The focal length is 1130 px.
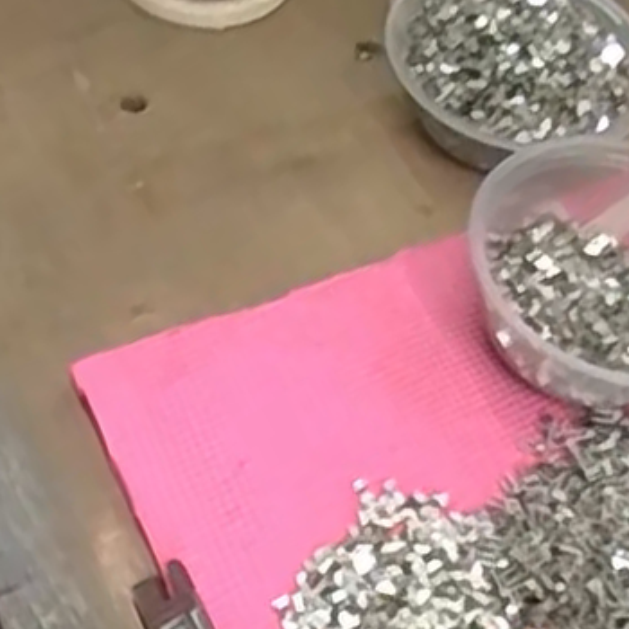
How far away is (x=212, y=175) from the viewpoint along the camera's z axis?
1.737 feet

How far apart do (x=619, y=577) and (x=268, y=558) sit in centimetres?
12.7

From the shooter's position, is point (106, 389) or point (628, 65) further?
point (628, 65)

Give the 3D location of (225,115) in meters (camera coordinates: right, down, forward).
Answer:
(-0.044, -0.097, 0.552)

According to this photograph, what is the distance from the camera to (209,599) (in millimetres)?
404

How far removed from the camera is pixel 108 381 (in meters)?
0.447

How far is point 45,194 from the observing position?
20.02 inches

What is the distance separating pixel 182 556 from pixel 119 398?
0.226 feet

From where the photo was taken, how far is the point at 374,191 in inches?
21.22

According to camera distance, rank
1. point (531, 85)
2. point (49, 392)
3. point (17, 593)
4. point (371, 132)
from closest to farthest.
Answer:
point (17, 593), point (49, 392), point (531, 85), point (371, 132)

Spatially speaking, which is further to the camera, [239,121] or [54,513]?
[239,121]

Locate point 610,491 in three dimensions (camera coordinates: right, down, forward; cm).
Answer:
(11.2, 6.7, 44.3)

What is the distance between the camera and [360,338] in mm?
477

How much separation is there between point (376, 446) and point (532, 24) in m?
0.212

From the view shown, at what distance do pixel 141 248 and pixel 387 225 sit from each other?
0.114m

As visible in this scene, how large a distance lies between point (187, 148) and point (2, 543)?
211 millimetres

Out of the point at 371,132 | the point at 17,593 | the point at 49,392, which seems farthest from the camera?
the point at 371,132

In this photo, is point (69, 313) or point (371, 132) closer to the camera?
point (69, 313)

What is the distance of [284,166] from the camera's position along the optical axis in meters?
0.539

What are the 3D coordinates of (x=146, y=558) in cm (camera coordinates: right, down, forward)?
(-6.2, 8.9, 41.8)

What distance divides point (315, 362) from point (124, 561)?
0.111 m

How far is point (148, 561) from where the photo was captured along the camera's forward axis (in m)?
0.417

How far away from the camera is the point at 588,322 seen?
465 millimetres
